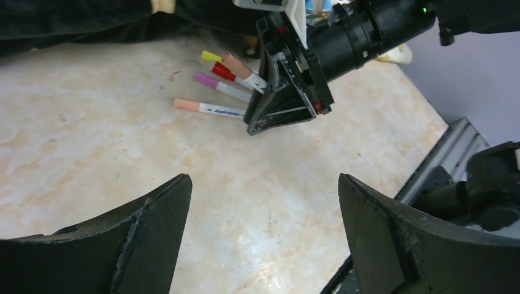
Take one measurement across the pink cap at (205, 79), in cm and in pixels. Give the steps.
Physical size ≈ 3.0 cm
Edge pixels: (195, 75), (217, 85)
Apparent size = √((217 − 195)² + (85 − 75)²) = 24 px
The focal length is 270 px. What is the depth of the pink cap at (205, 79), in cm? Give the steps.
Depth = focal length × physical size / apparent size = 270 × 3.0 / 24 = 33.8 cm
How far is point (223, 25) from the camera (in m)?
0.307
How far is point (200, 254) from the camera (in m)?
0.264
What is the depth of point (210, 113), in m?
0.334
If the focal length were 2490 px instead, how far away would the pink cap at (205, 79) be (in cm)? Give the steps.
Depth = focal length × physical size / apparent size = 2490 × 3.0 / 24 = 311.2 cm
